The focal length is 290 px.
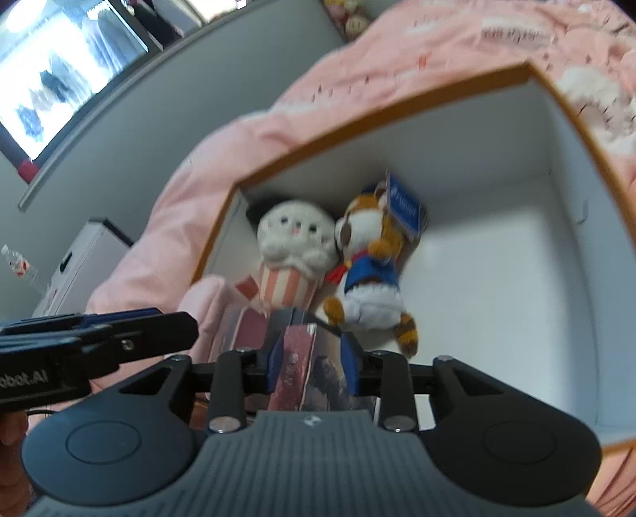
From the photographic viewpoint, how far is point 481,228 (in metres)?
0.23

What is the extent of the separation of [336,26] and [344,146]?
2101mm

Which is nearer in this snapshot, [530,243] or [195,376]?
[195,376]

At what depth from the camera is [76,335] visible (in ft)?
0.28

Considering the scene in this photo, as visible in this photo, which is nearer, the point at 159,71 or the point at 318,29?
the point at 159,71

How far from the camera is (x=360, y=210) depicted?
0.798ft

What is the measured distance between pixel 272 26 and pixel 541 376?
1959 millimetres

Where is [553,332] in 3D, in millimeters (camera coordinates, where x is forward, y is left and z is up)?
(154, -167, -44)

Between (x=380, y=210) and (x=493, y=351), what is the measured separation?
0.14 m

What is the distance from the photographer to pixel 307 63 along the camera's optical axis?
5.167ft

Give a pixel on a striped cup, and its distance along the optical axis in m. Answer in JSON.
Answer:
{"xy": [286, 286], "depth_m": 0.275}

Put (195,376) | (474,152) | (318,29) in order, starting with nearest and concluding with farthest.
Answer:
(195,376) < (474,152) < (318,29)

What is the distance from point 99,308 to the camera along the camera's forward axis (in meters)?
0.26

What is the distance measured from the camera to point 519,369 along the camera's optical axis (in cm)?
16.0

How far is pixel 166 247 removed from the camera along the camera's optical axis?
0.28 metres

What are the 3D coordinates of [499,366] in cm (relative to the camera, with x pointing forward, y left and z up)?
(17.1, -12.9, -6.8)

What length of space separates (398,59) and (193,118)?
1.11 meters

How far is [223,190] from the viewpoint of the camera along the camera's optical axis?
1.109 feet

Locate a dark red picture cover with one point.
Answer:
[294,366]

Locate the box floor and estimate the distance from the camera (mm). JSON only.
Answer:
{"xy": [497, 310], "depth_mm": 191}
